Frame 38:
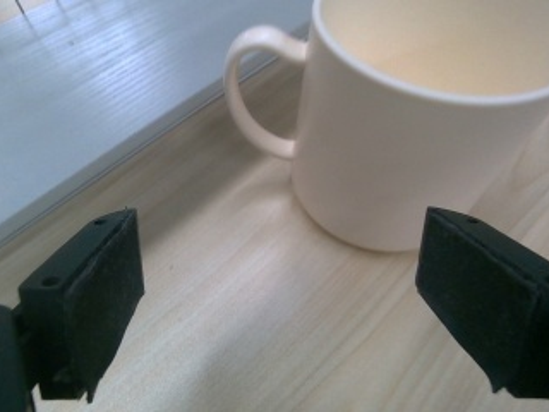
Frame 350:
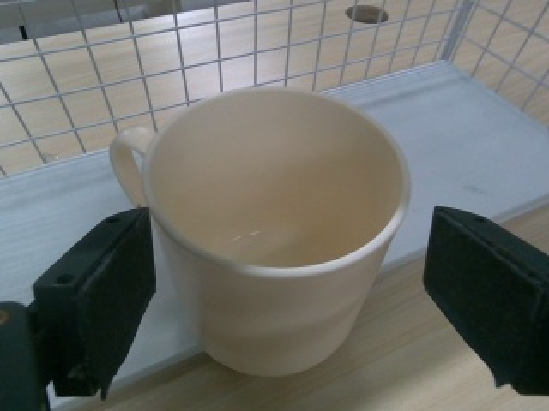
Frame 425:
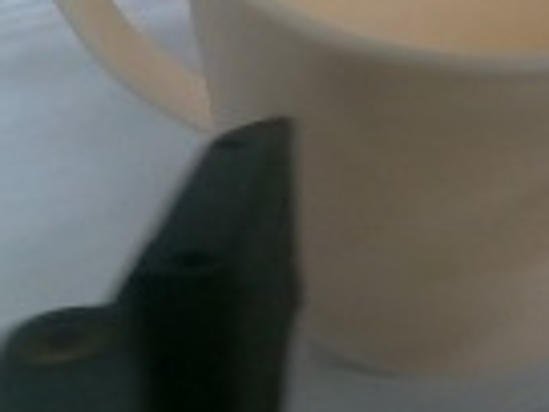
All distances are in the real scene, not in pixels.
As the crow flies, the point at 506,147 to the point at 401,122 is 0.012 m.
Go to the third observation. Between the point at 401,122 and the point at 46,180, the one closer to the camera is the point at 401,122.
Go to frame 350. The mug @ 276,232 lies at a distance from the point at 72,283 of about 0.140 m.
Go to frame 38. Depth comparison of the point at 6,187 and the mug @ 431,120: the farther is the point at 6,187.
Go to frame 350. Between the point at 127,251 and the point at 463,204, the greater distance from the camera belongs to the point at 463,204.
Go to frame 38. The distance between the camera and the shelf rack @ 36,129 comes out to 0.190 m.
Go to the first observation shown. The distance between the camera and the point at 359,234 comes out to 0.162 m.
